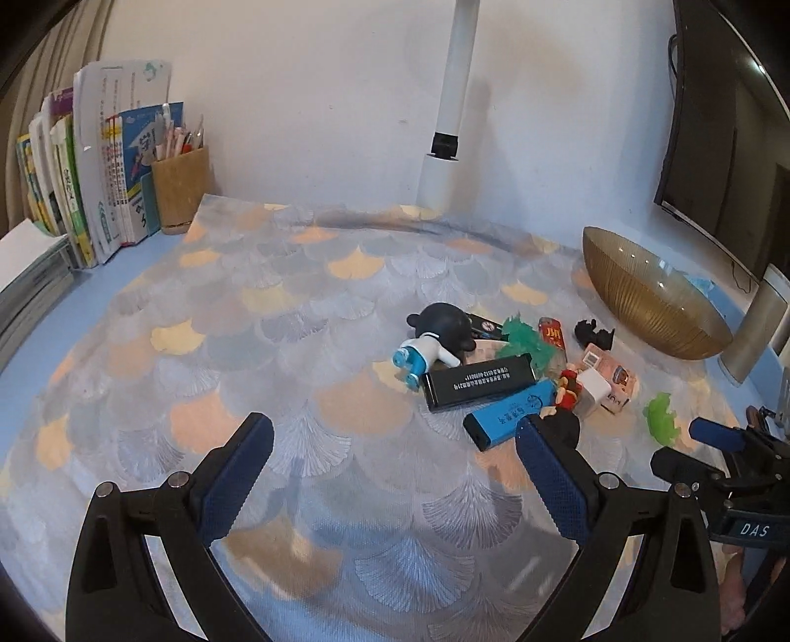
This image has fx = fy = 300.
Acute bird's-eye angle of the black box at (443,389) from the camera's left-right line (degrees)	14 deg
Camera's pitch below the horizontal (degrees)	38 deg
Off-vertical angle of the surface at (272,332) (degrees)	90 deg
